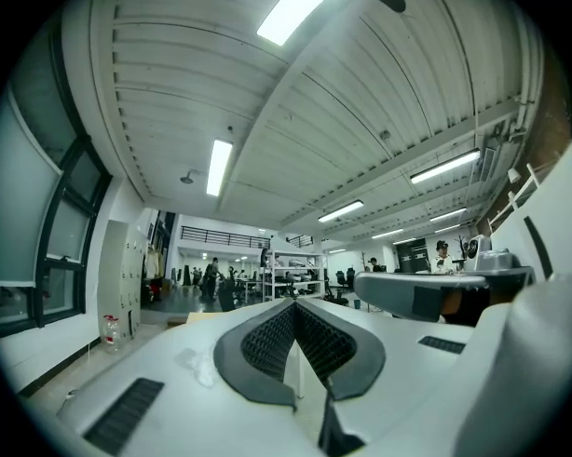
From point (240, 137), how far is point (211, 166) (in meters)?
0.508

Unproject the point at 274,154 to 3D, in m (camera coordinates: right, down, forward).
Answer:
(-0.170, -1.052, 1.859)

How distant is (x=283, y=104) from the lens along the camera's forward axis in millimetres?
1185

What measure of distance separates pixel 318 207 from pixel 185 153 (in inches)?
105.55

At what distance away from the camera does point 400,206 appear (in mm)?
3064

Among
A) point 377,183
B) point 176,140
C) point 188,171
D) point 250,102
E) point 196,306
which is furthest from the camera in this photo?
point 196,306

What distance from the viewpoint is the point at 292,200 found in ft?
10.270

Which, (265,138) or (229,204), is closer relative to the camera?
(265,138)

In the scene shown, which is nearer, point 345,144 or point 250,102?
point 250,102

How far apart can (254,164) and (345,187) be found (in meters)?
1.682

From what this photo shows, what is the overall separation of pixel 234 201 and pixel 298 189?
1495 mm

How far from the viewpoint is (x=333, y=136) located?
1.538 metres

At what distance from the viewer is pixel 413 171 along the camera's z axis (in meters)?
1.898

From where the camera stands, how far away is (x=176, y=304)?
9.948 ft

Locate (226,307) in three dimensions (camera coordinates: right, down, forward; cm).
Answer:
(-83.9, 110.9, 175.7)

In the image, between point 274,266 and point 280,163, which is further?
point 274,266

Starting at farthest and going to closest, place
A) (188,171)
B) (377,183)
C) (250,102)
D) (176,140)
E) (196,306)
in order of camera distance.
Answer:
(196,306)
(377,183)
(188,171)
(176,140)
(250,102)

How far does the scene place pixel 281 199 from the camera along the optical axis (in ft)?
10.120

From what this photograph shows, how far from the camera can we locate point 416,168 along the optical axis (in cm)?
181.0

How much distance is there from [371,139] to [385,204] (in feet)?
7.407

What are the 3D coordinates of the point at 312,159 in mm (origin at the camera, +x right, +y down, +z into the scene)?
(387, -1028, 1956)

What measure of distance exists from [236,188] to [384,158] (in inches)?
104.26

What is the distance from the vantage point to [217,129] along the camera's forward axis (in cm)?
142.2
